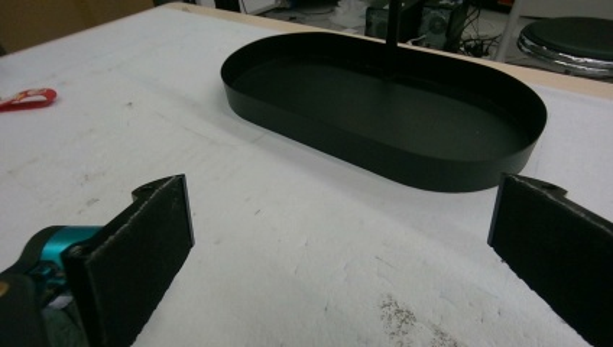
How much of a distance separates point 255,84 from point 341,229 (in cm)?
21.5

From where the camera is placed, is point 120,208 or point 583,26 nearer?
point 120,208

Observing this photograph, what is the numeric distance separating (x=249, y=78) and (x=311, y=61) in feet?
0.258

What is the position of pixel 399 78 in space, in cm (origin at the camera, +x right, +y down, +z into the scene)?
(10.0, -10.1, 33.1)

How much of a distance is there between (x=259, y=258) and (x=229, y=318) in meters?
0.038

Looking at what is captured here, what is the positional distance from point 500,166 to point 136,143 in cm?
29.0

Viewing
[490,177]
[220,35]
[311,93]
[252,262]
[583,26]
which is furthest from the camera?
[583,26]

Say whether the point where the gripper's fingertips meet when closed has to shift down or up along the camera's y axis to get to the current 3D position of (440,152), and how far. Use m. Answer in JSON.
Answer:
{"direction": "up", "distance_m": 0.025}

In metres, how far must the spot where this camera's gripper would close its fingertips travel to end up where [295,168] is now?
0.132

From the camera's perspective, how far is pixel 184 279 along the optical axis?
0.180 m

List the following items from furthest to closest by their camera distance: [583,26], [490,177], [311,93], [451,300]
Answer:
[583,26] → [311,93] → [490,177] → [451,300]

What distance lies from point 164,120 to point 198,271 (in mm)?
181

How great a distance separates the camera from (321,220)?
20.5 cm

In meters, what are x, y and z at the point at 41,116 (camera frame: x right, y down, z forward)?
(-0.282, -0.062, 0.332)

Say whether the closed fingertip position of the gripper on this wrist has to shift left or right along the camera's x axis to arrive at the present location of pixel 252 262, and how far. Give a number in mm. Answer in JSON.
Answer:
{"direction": "left", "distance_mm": 40}

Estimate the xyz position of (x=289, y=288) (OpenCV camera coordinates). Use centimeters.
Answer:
(-0.8, 6.3, 17.2)

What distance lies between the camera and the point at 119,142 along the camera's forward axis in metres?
0.286

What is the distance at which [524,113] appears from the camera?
255 millimetres

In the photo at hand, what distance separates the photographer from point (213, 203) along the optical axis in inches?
8.73

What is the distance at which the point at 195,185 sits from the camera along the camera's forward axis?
236 mm

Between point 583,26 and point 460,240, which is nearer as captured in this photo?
point 460,240

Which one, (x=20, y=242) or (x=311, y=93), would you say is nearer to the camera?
(x=20, y=242)

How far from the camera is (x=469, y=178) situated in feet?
0.672

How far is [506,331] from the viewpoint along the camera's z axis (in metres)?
0.148

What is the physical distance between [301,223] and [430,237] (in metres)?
0.080

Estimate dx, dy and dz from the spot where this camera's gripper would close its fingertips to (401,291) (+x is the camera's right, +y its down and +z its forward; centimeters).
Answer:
(4.2, 5.4, 5.4)

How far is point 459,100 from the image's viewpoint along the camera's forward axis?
29.5 cm
